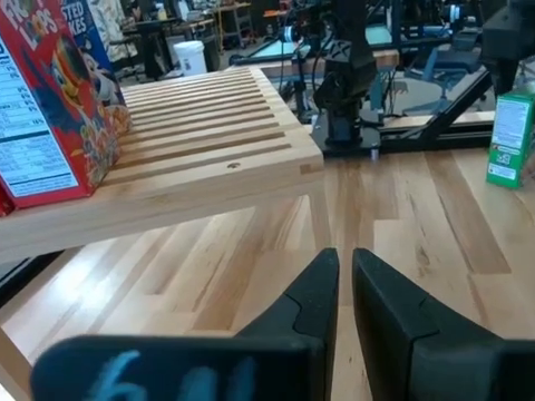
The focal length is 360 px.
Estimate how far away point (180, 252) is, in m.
0.440
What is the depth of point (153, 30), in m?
4.738
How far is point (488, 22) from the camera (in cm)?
39.5
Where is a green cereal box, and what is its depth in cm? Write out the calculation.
Pixel: (519, 135)
Opposite edges: (514, 187), (530, 82)
Apparent size = sqrt((530 - 514)^2 + (187 - 82)^2) = 106 px
Physical size ≈ 13.0 cm
Distance from the camera = focal length * physical size / apparent size = 360 * 13.0 / 106 = 44.2 cm
